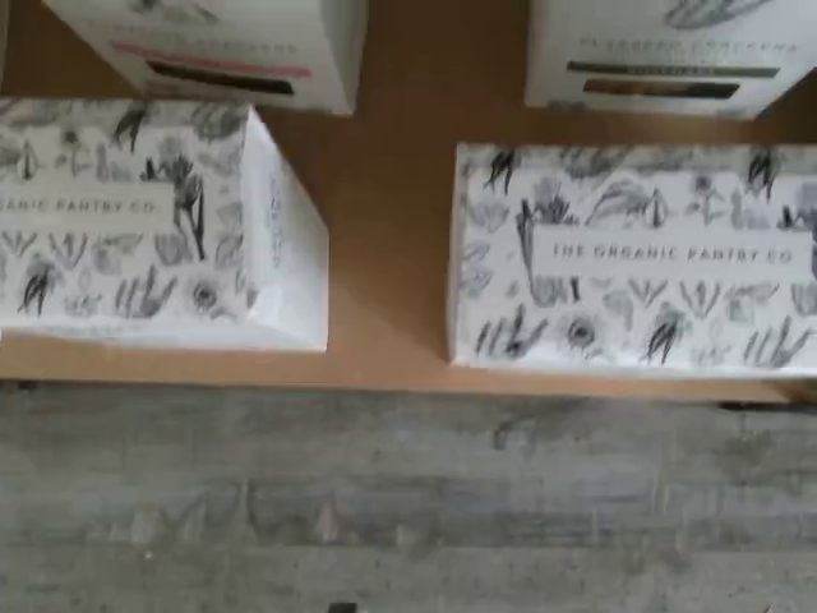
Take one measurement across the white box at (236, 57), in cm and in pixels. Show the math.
True span: about 12.4 cm
Endpoints: (102, 57), (361, 57)
Apparent span = 361 - 102 = 259 px
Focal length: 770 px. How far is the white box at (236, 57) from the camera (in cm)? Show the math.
Distance = focal length * true span / apparent span = 770 * 12.4 / 259 = 36.9 cm
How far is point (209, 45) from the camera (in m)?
0.338
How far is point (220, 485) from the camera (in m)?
0.470
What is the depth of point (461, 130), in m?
0.413
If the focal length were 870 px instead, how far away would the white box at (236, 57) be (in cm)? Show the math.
Distance = focal length * true span / apparent span = 870 * 12.4 / 259 = 41.7 cm
